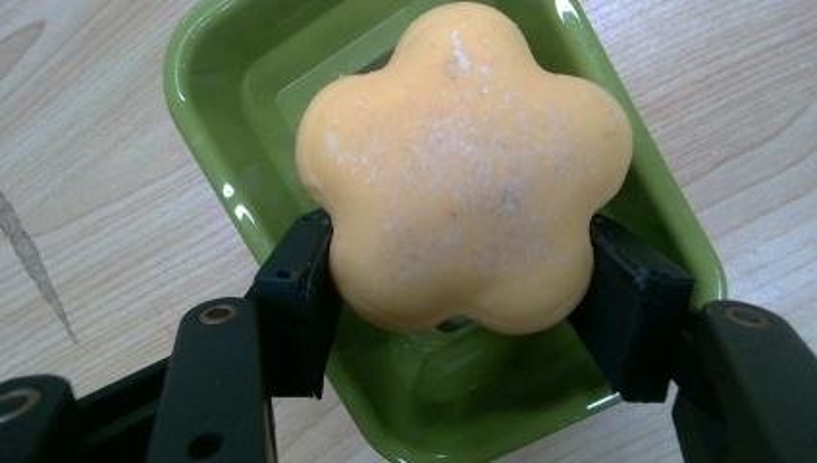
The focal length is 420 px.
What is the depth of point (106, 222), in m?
0.144
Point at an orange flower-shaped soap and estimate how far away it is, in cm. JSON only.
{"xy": [467, 149], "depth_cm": 7.3}
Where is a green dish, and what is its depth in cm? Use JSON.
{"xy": [455, 396], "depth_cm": 12.7}
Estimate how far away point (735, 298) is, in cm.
12.3
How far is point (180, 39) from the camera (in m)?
0.094
